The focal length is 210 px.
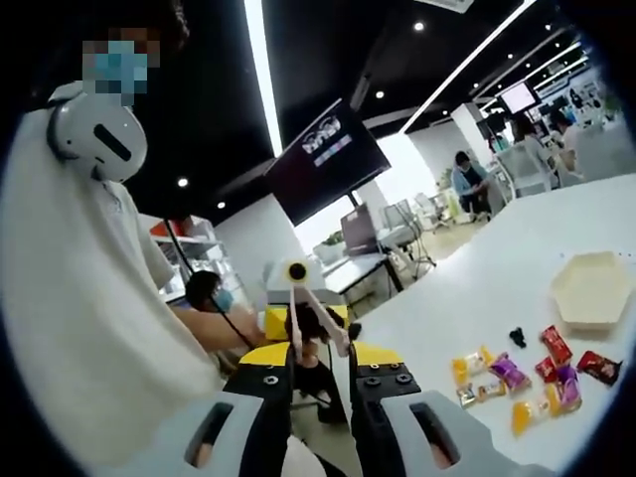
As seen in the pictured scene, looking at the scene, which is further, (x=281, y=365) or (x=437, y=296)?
(x=437, y=296)

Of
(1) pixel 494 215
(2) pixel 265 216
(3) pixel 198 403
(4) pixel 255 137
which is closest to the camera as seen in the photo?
(3) pixel 198 403

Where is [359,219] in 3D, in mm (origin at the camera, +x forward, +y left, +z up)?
(957, -173, 126)

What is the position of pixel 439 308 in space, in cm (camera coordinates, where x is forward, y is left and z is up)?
(47.1, -30.7, -16.2)

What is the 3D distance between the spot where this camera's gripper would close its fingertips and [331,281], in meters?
0.864

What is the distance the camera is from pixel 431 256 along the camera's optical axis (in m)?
2.824

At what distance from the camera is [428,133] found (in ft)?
14.821

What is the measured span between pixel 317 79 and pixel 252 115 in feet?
3.308

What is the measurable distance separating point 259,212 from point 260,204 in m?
0.194

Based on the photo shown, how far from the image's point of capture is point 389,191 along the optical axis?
14.663 feet

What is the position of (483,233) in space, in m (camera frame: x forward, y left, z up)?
(0.709, -0.693, 0.058)

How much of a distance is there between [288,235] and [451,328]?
433.1 centimetres

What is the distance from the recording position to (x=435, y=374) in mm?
284

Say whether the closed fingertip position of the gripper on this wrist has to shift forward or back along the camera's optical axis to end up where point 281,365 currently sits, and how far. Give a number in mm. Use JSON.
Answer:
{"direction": "back", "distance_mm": 48}

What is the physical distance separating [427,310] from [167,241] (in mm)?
2172

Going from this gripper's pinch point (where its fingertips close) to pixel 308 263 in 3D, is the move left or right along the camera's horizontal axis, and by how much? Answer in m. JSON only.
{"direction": "left", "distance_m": 0.029}

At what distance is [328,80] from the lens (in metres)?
2.301

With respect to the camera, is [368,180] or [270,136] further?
[270,136]

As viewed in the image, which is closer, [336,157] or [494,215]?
[336,157]

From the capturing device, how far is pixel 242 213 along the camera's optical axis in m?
4.660

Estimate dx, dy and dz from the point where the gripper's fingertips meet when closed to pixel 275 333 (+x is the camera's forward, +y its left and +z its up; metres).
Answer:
(0.027, 0.048, -0.014)

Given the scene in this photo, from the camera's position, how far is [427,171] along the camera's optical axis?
14.574 ft

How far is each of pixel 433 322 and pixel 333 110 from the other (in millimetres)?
820

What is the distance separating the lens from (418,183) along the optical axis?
443.3 centimetres

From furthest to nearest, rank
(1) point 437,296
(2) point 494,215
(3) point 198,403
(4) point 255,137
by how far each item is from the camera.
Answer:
(4) point 255,137 → (2) point 494,215 → (1) point 437,296 → (3) point 198,403

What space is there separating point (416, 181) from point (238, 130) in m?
3.927

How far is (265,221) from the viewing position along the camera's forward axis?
462.8 cm
